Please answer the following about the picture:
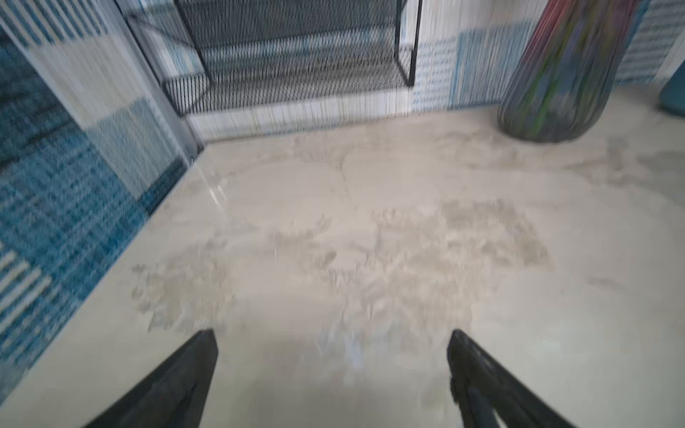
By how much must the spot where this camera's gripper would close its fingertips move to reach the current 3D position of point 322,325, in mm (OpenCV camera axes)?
(-4, 33, 88)

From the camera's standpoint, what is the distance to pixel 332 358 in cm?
16.4

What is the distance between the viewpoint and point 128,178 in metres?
0.368

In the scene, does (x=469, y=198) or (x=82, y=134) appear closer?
(x=469, y=198)

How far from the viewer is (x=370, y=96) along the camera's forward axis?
443 mm

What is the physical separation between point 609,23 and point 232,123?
20.16 inches

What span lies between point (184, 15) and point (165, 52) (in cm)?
7.0

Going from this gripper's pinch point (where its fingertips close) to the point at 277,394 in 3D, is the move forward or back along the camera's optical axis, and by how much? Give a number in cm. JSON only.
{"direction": "forward", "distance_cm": 6.0}

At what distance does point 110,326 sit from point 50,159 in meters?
0.207

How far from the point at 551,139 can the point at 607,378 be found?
0.857ft

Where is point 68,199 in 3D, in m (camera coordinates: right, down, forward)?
(-0.313, -0.008, 0.287)

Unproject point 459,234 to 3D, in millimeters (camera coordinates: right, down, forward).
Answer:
(122, 24, 223)

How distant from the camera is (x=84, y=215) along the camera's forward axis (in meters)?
0.302

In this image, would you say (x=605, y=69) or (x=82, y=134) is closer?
(x=605, y=69)

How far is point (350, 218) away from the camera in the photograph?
0.852 ft

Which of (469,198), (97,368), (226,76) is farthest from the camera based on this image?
(226,76)

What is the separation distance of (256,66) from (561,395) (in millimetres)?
492

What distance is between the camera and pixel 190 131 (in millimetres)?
469

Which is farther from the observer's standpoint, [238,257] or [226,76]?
[226,76]

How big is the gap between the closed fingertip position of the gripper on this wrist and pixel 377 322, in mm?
95

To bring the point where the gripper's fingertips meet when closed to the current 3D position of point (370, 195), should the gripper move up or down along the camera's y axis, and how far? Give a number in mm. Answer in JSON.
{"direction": "up", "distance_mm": 63}

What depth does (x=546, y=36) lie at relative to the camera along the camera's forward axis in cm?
25.9

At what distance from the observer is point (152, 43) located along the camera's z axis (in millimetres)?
383

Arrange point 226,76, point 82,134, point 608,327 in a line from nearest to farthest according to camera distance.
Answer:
point 608,327 < point 82,134 < point 226,76

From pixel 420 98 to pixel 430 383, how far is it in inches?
16.76

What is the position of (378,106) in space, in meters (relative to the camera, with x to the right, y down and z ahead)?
(0.093, -0.177, 0.450)

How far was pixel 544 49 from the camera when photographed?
0.862ft
